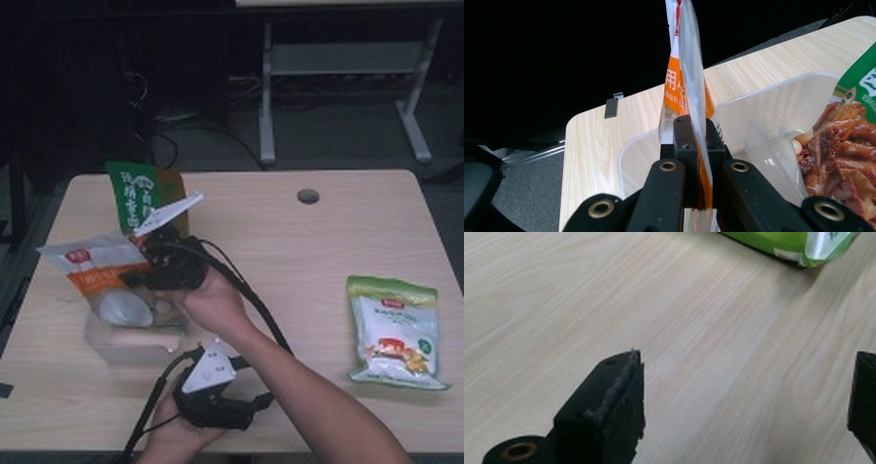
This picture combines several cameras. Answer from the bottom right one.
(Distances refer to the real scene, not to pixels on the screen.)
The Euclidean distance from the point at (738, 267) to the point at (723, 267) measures 0.4 in.
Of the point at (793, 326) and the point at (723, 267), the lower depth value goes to the point at (793, 326).
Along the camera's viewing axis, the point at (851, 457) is 6.0 in out.
